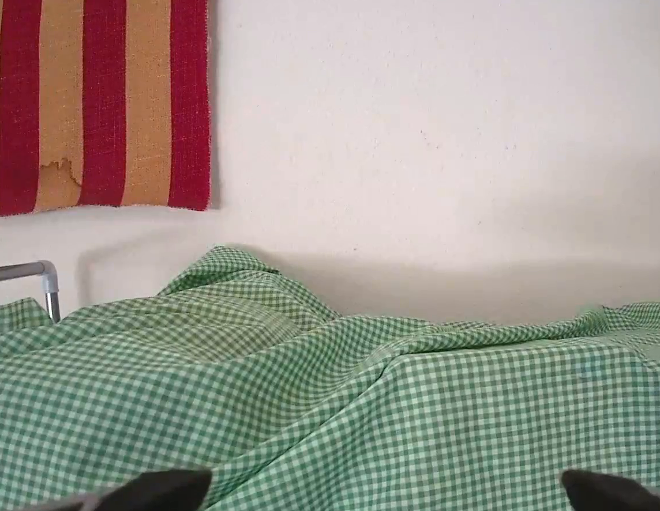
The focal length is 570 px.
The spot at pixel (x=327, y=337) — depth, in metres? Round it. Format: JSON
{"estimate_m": 0.38}
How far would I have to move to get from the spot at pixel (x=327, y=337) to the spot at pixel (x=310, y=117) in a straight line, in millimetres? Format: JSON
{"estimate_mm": 353}
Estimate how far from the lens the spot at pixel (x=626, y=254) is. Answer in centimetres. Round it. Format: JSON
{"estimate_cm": 68}
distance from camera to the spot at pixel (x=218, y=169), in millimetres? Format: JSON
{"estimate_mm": 656}
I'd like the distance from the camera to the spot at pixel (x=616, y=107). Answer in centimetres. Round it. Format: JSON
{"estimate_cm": 69}
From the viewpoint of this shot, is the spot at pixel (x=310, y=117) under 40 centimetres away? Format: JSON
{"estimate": false}
